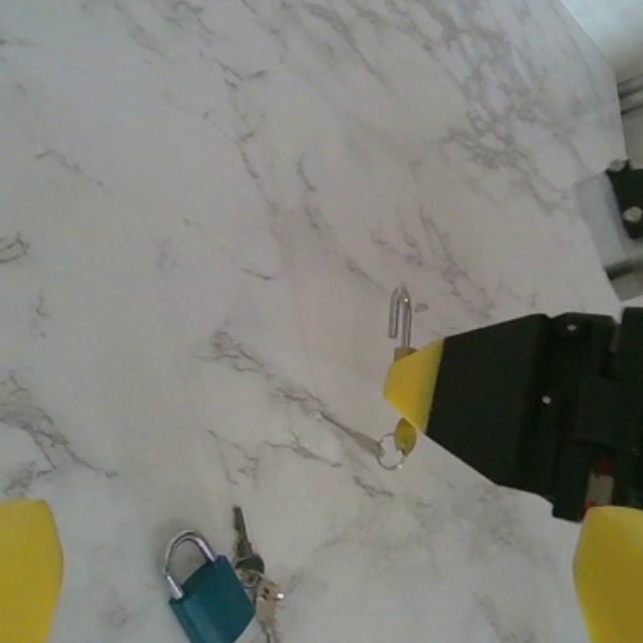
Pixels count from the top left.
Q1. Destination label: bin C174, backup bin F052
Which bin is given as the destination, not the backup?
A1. Bin C174

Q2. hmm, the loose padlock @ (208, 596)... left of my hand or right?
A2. To reach the loose padlock @ (208, 596), the hand has to go left.

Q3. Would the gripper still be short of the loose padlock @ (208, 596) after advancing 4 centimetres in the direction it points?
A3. yes

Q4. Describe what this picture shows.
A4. A black robot gripper with a yellow tip is over a small open padlock on a white marbled surface, with a teal padlock and keys lying nearby.

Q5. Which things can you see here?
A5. Two padlocks, some keys, black gripper parts with yellow tips, and a marble-patterned surface.

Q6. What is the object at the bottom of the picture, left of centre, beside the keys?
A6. A teal padlock

